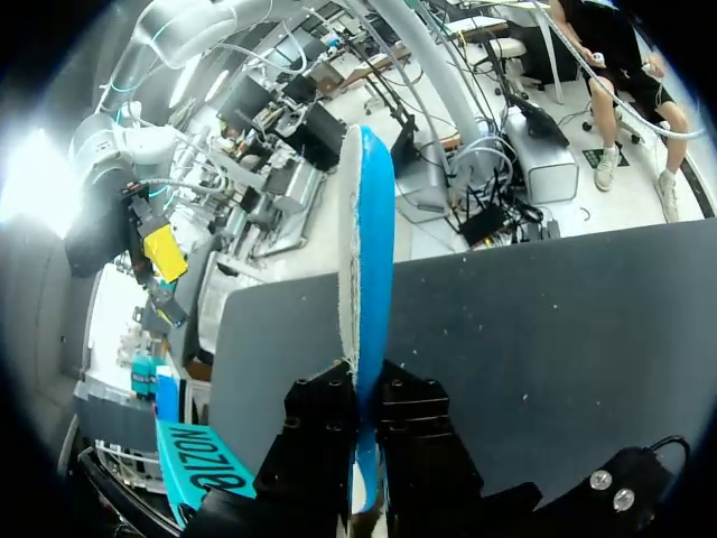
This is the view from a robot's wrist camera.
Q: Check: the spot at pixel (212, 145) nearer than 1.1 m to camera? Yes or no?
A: No.
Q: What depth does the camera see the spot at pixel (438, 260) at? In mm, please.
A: It's about 233 mm away.
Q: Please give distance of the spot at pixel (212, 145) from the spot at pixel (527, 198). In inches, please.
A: It's about 84 in.
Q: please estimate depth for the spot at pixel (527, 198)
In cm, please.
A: Depth: 77 cm.
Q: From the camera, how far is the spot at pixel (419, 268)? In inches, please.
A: I'd estimate 10 in.
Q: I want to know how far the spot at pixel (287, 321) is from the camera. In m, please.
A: 0.35 m or so.
